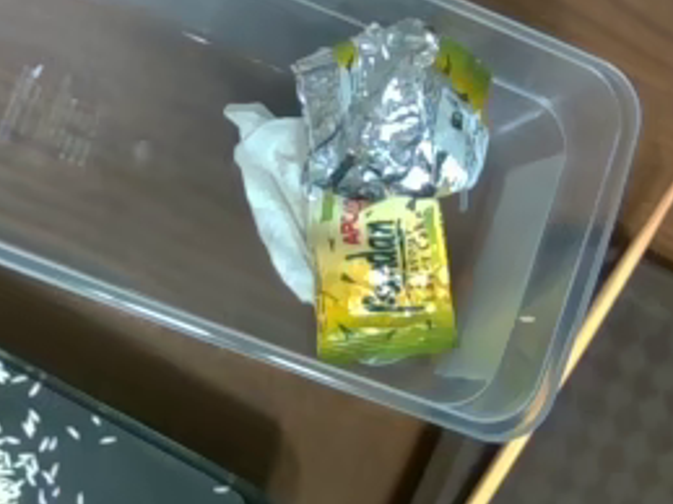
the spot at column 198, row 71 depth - 36 centimeters
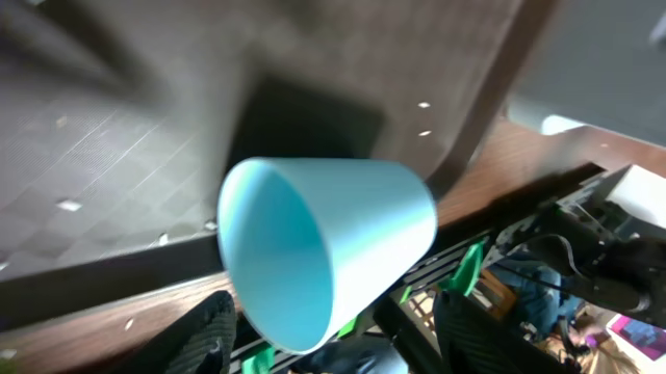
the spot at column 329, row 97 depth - 15 centimeters
